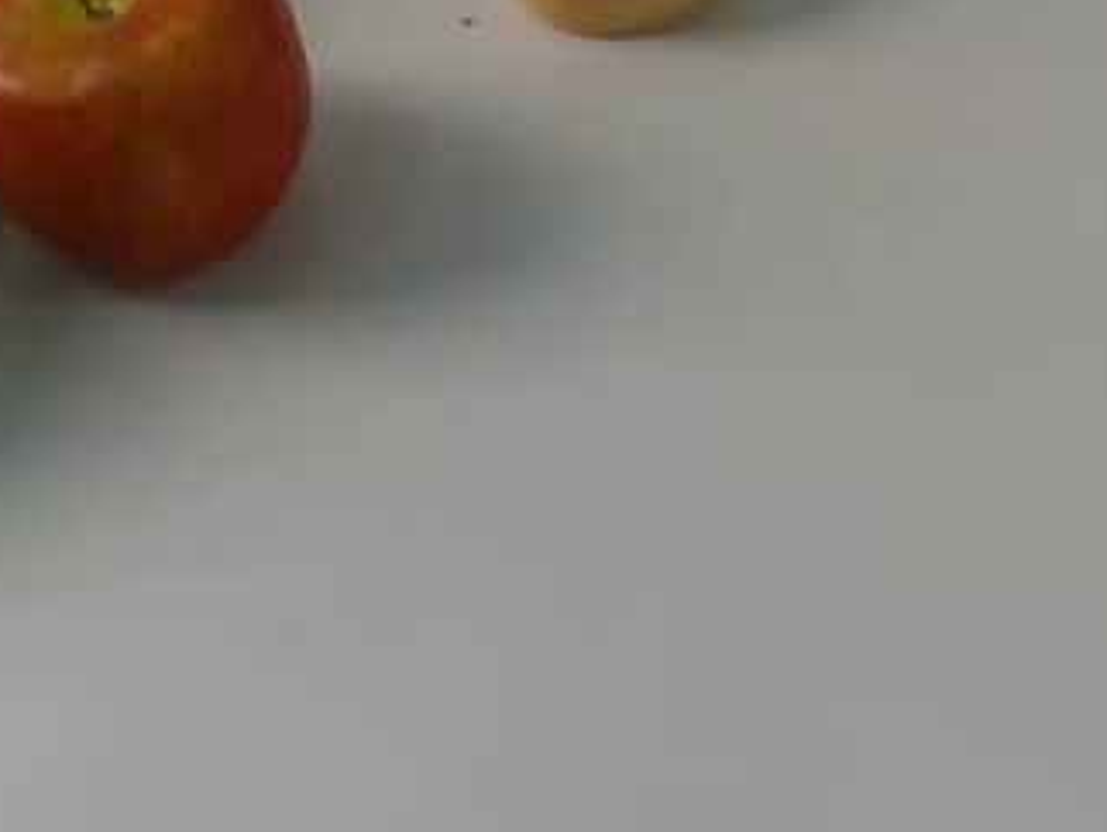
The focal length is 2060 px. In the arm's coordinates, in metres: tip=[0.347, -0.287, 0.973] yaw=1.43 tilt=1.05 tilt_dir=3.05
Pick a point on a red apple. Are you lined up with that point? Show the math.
Red apple: at (132, 91)
Going straight down, the gripper lands: below the image
Gap right in the image ≈ -0.136 m
Gap up in the image ≈ 0.245 m
Image right, in the arm's axes = (cos(yaw), sin(yaw)) = (cos(1.43), sin(1.43)) = (0.140, 0.990)
Image up, in the arm's axes = (-sin(yaw), cos(yaw)) = (-0.990, 0.140)
Move = gap right * image right + gap up * image up = -0.136 * (0.140, 0.990) + 0.245 * (-0.990, 0.140) = (-0.262, -0.100) m
New position = tip + move = (0.347, -0.287) + (-0.262, -0.100) = (0.085, -0.387) m
Length of the move = sqrt((-0.262)^2 + (-0.100)^2) = 0.280 m
Lined up (within 0.02 m)? 0.280 >= 0.02, so no
